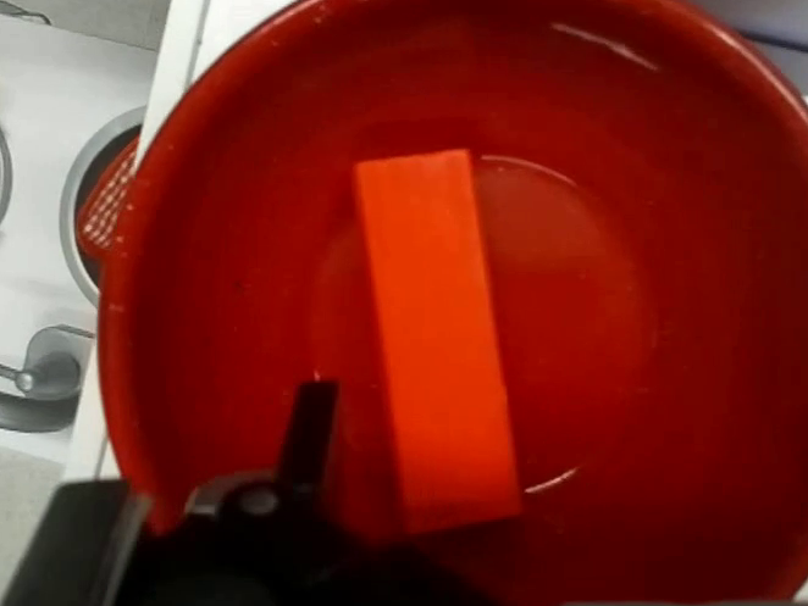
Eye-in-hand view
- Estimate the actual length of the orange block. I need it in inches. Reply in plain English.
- Maybe 3.5in.
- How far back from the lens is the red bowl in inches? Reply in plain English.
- I'd say 8.1in.
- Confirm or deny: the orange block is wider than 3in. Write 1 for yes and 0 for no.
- 0
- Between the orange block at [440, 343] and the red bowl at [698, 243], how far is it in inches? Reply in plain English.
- Roughly 2.5in in a straight line.
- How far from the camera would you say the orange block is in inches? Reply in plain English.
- The orange block sits about 8.5in away.
